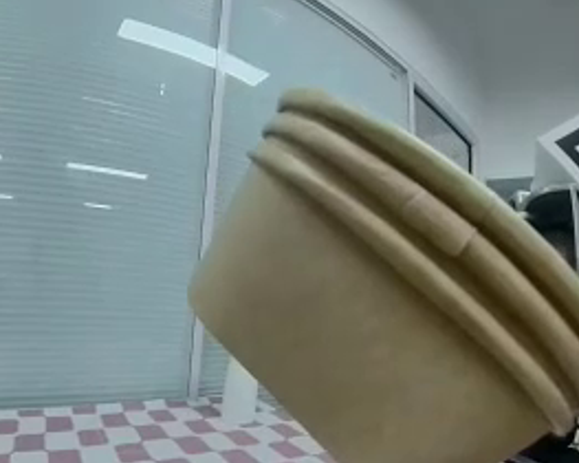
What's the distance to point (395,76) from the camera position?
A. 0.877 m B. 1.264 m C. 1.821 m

C

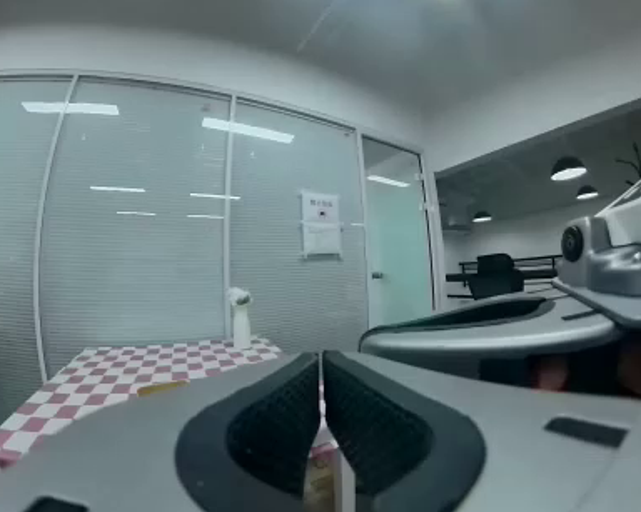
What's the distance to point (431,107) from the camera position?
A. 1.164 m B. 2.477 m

B

